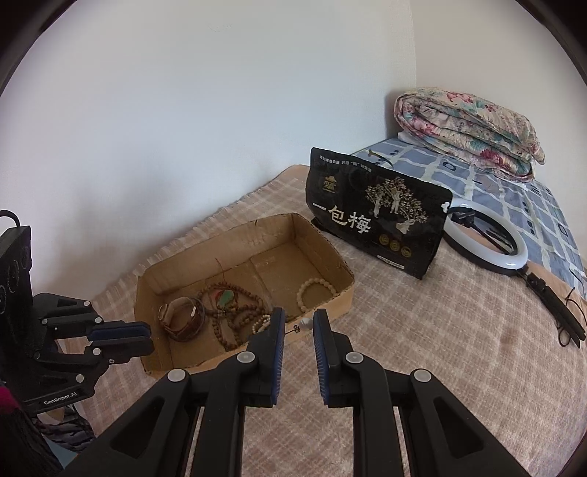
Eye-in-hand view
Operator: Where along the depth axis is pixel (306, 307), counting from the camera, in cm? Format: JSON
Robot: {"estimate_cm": 28.4}
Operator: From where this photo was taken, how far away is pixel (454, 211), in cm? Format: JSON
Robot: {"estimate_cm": 41.8}
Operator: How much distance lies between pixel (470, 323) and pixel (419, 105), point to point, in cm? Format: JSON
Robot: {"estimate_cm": 93.2}
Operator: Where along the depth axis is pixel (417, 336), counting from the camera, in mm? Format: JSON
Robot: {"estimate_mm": 240}
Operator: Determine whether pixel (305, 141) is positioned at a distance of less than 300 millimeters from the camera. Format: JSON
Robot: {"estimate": false}
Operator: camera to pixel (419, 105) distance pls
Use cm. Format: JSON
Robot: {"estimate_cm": 71.0}
